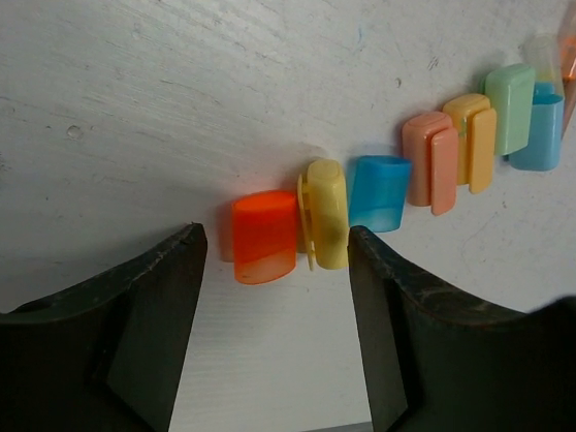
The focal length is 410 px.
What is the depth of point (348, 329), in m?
0.214
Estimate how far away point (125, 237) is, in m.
0.140
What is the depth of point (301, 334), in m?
0.199
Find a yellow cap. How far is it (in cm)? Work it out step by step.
Pixel: (322, 186)
Opposite edges: (319, 160), (327, 267)
Size in the image = sqrt((327 - 319)^2 + (267 - 160)^2) = 107 px
Real size ≈ 4.2 cm
Depth = focal length * real size / size in the image = 410 * 4.2 / 107 = 16.1 cm
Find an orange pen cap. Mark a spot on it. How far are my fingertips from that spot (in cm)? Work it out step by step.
Where the fingertips would meet: pixel (273, 233), depth ≈ 14.9 cm
Orange pen cap: pixel (430, 137), depth ≈ 17.0 cm
Ahead = object depth - fingertip depth = 17.0 - 14.9 = 2.1 cm
Right of the fingertips ≈ 6.5 cm
Down from the fingertips ≈ -3.8 cm
Straight-line distance = sqrt(ahead^2 + right^2 + down^2) = sqrt(2.1^2 + 6.5^2 + (-3.8)^2) = 7.8 cm
